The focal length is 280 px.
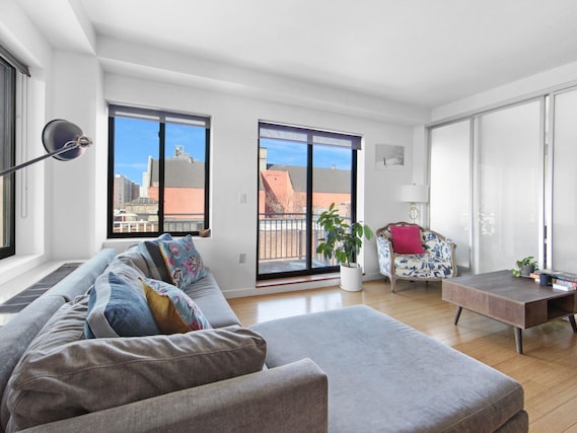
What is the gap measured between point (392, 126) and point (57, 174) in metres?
4.25

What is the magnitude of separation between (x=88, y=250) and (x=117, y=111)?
1484mm

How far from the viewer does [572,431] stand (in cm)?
147

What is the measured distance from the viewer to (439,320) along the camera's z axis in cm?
281

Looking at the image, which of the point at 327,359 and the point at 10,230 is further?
the point at 10,230

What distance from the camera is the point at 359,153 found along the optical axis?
431 centimetres

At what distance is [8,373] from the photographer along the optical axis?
0.74 m

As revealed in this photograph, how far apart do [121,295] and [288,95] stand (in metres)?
2.96

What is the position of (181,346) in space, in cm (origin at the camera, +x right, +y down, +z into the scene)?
(-30, 36, 79)

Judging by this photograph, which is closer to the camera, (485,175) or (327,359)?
(327,359)

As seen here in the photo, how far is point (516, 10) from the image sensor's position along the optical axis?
85.0 inches

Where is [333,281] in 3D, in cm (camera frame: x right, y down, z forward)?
(62, 91, 396)

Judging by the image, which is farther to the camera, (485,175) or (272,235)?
(272,235)

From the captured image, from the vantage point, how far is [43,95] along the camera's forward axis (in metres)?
2.24

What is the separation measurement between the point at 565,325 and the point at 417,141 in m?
2.90

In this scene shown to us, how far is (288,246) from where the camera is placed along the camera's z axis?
15.0 feet

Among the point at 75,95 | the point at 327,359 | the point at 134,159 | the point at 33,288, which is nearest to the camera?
the point at 327,359

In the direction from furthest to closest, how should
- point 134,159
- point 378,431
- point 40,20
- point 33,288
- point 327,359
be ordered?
1. point 134,159
2. point 40,20
3. point 33,288
4. point 327,359
5. point 378,431

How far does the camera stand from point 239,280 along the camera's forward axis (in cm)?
340

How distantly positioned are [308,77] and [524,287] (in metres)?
2.98

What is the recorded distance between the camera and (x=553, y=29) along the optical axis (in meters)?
2.40

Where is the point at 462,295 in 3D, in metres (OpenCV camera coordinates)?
(1.54, 0.70, 2.52)

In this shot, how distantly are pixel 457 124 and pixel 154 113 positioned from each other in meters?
3.96
